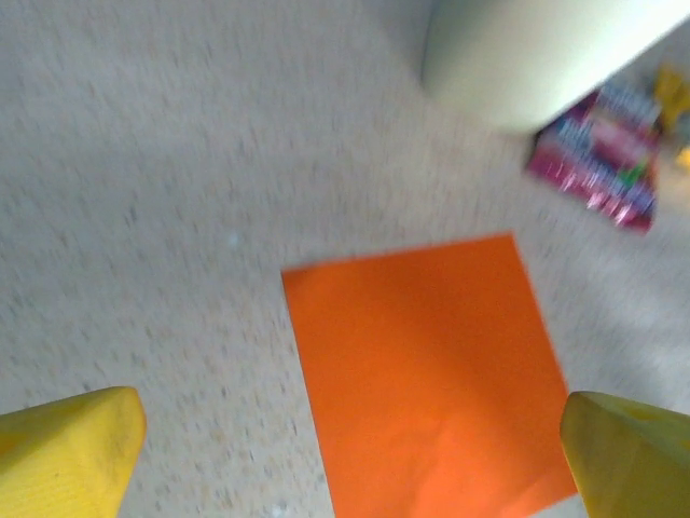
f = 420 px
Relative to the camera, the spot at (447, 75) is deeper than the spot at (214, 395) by four inches.
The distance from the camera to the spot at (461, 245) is thirteen inches.
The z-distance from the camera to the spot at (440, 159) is fourteen inches.
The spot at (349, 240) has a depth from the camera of twelve inches.
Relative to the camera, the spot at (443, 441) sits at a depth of eleven inches.
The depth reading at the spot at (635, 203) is fourteen inches.
